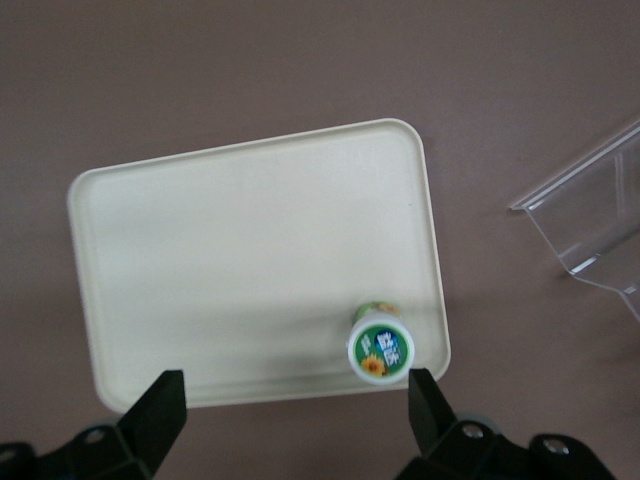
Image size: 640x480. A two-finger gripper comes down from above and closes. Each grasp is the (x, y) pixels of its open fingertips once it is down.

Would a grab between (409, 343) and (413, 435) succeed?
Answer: No

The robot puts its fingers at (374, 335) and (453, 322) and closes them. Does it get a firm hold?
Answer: No

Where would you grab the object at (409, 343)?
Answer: [[337, 346], [423, 338]]

